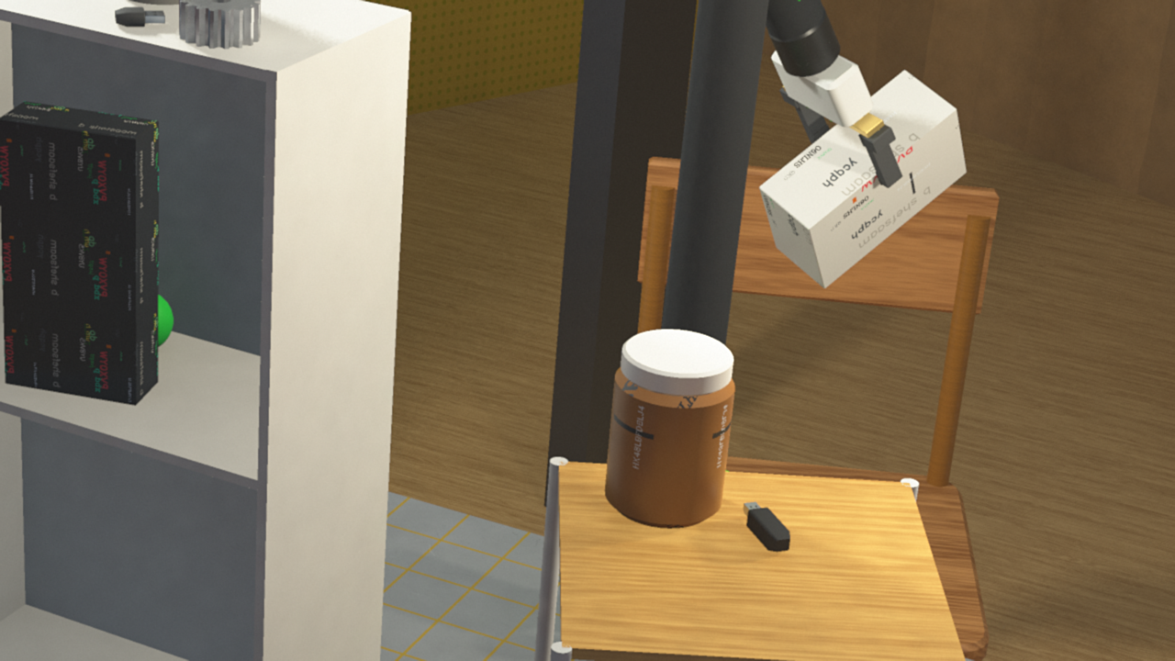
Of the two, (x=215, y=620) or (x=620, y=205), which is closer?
(x=215, y=620)

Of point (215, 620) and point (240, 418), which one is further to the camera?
point (215, 620)

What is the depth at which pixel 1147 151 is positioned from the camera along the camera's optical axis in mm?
5303

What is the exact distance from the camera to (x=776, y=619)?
4.219 feet

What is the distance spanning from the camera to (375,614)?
1.620 metres

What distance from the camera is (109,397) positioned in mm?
1514

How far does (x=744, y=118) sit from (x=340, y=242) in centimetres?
35.3

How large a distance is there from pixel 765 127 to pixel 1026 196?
68.1 centimetres

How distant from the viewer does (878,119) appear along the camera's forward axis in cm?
189.9

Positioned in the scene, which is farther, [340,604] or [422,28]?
[422,28]

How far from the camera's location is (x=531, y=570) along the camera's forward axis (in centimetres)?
190.4

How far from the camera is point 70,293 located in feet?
4.887

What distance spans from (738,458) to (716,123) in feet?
4.302

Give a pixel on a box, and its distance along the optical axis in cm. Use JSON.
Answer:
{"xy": [846, 190], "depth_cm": 193.8}

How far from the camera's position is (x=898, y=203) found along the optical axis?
199.1cm

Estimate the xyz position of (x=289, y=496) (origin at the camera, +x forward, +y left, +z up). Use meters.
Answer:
(1.459, 0.189, -0.105)

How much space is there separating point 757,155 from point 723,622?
4.166 m

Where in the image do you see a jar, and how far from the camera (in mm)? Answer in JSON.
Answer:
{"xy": [670, 429], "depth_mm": 1339}

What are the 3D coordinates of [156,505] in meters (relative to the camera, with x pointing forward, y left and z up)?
(1.687, 0.316, -0.128)
